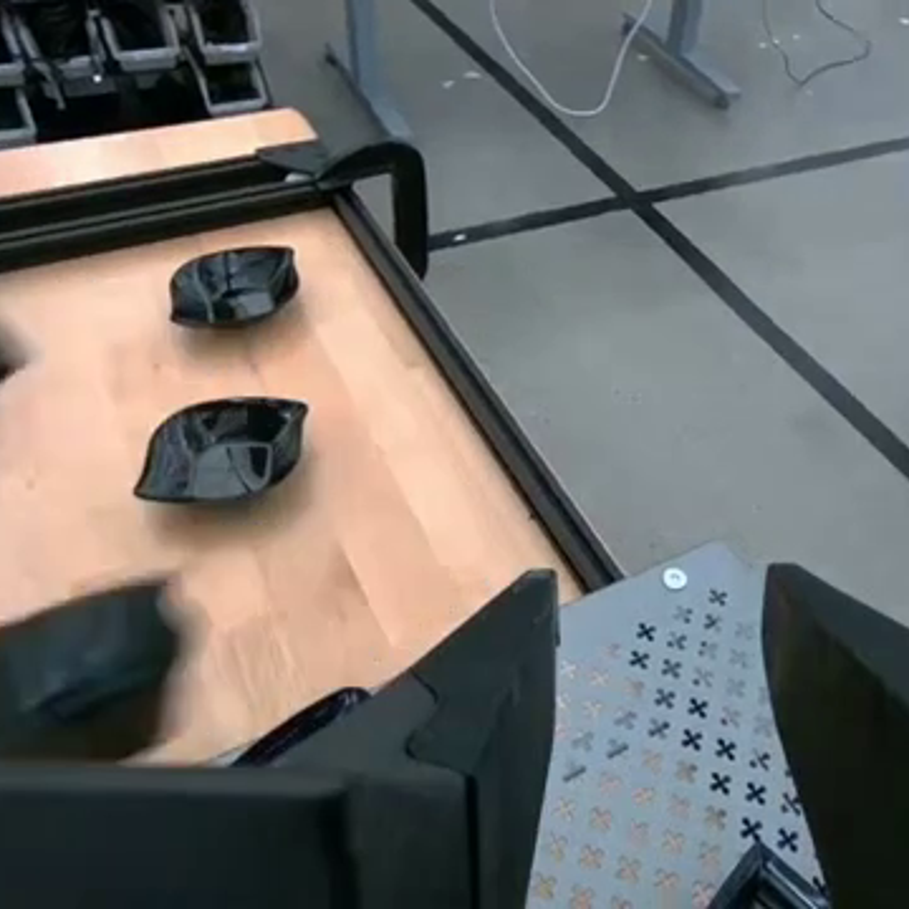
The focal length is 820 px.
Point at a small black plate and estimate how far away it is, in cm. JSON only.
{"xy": [225, 445], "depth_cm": 49.4}
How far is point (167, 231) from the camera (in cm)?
65.7
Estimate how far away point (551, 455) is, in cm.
167.7
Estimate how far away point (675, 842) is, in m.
0.244
